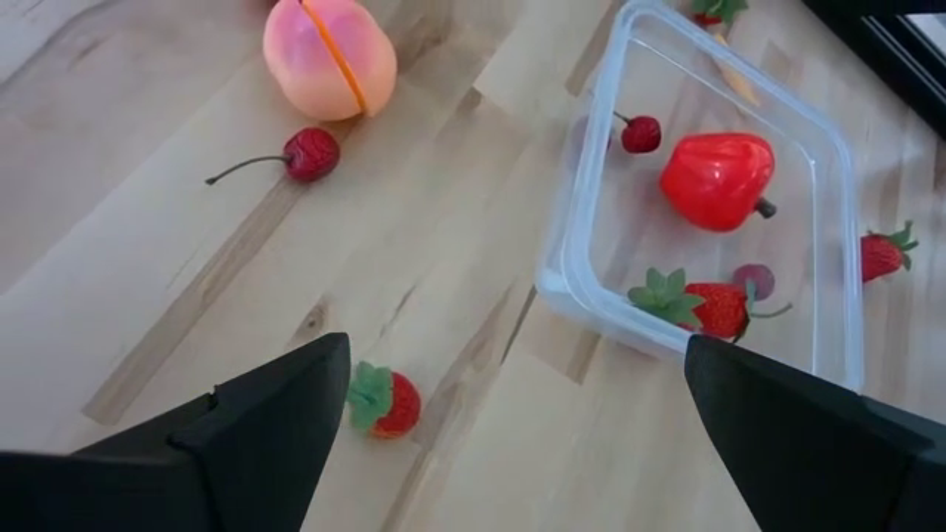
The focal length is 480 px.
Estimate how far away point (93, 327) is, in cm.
17.2
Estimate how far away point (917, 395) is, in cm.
35.3
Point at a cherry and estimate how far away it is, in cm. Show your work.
Position in the image: (640, 133)
Edges: (621, 132), (661, 132)
Apparent size = 661 - 621 = 40 px
True size ≈ 2.3 cm
Depth = focal length × true size / apparent size = 480 × 2.3 / 40 = 27.6 cm
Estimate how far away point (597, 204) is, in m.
0.278
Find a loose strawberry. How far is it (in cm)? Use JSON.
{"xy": [388, 402], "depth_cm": 18.5}
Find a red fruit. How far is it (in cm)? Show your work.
Position in the image: (716, 176)
Edges: (692, 224), (738, 131)
Apparent size = √((738 - 692)² + (224 - 131)²) = 104 px
True size ≈ 5.6 cm
Depth = focal length × true size / apparent size = 480 × 5.6 / 104 = 25.8 cm
